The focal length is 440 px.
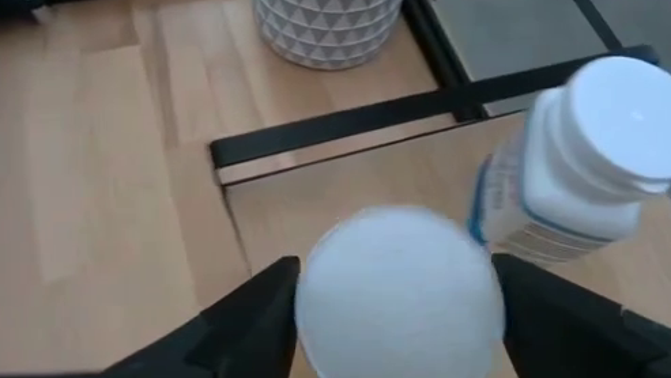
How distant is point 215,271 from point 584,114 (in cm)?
26.3

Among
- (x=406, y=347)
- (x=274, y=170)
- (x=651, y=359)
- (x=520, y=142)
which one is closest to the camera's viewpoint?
(x=651, y=359)

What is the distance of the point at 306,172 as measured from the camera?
188mm

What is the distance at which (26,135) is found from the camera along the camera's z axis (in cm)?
34.8

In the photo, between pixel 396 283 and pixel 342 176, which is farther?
pixel 342 176

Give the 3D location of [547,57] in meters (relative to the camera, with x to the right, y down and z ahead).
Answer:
(0.806, -0.498, 1.644)

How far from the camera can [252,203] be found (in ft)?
0.595

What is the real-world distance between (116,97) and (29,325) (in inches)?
7.08

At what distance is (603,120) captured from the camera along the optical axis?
0.380ft

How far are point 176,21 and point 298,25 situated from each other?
0.128 metres

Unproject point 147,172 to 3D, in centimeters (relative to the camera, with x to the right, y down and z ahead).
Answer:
(-14.1, -1.2, 34.4)

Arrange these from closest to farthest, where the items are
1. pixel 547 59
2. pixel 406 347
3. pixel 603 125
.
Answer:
pixel 406 347
pixel 603 125
pixel 547 59

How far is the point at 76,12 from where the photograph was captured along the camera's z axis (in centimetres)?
40.0

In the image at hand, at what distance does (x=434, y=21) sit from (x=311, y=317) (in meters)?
0.380

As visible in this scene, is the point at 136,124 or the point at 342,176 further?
the point at 136,124

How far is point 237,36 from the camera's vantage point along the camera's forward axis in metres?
0.405

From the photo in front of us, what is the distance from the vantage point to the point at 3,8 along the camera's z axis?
377 millimetres

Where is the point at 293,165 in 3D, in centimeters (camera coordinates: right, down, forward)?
(-1.7, -1.0, 18.9)

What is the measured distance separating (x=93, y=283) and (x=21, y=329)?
0.159 ft

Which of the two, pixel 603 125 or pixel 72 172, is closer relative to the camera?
pixel 603 125

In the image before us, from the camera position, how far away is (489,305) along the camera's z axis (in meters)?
0.089

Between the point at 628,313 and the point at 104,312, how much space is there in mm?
312

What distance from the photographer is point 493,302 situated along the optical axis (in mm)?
89
